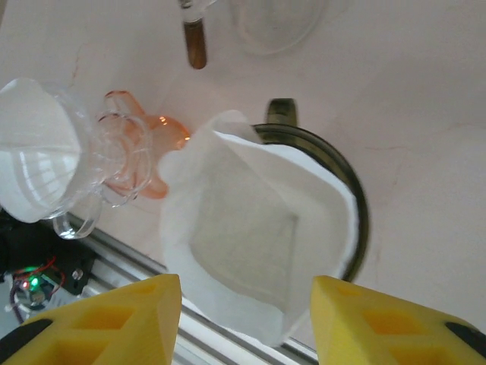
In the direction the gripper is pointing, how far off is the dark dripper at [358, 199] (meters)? 0.058 meters
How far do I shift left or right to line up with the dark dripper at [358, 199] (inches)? 2.2 inches right
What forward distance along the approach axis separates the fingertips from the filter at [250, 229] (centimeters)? 9.2 centimeters
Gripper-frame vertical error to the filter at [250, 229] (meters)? 0.043 meters down
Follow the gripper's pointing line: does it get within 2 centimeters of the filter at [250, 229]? no
